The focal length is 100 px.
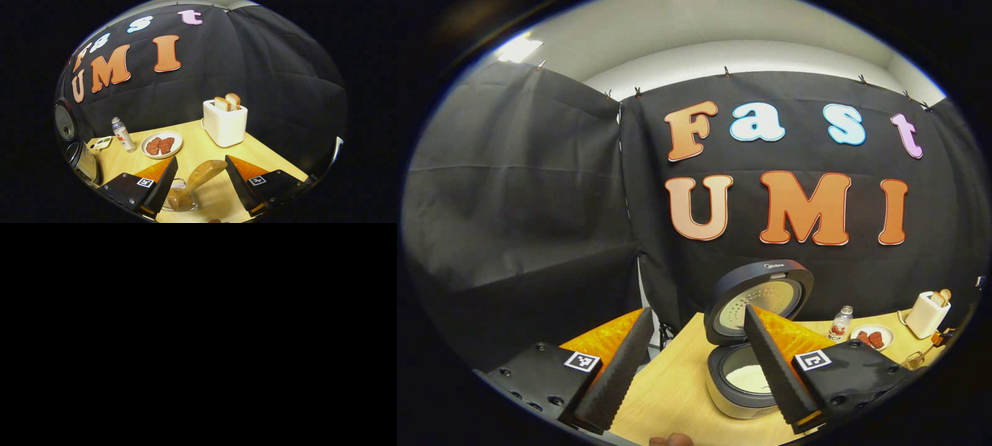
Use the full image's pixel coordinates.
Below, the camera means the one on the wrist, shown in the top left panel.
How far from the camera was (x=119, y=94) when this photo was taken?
1.522 ft

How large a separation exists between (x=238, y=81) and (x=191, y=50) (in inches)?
16.25

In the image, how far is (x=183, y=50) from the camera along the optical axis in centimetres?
48.4

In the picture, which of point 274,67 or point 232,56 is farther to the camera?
point 232,56

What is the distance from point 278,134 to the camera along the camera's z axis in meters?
0.481

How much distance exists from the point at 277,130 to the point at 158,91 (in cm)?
81.0

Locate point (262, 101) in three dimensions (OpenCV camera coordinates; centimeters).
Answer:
(43.0, -9.6, 56.6)

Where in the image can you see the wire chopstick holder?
(193,206)

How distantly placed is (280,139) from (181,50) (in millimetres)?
908

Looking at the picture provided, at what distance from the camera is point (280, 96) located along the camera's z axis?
432 mm

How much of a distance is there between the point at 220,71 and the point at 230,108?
0.425 meters

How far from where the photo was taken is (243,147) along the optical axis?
0.325 m

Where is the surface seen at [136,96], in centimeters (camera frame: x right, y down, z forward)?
(-39.1, -12.3, 51.3)

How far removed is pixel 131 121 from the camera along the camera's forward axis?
557mm

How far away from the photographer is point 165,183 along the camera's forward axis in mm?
77

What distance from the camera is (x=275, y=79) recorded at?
1.398 ft

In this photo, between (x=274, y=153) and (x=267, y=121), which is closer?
(x=274, y=153)
